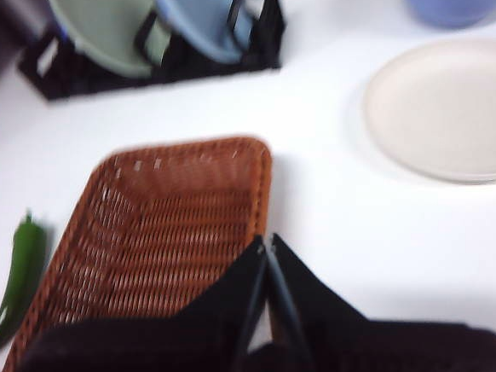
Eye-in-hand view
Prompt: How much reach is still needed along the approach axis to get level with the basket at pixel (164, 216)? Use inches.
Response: 10.5 inches more.

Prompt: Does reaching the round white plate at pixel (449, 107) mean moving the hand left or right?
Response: Right, judging by the image.

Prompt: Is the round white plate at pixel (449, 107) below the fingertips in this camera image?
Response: No.

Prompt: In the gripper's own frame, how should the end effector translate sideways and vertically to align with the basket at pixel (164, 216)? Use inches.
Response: You'd move 4.4 inches left and 4.9 inches down.

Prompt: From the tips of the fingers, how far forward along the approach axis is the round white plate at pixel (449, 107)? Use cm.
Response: 30.6 centimetres from the fingertips.

